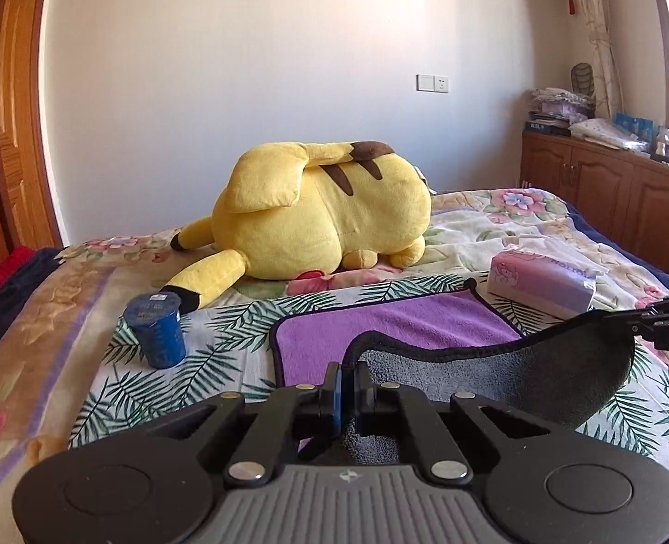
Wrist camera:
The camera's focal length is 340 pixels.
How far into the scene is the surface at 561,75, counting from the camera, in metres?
1.431 m
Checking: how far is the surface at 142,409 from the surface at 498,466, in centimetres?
32.4 cm
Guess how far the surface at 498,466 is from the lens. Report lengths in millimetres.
55 mm
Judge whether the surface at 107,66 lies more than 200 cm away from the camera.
no
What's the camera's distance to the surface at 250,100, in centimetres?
130.7 cm
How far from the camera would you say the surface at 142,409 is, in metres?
0.274 m
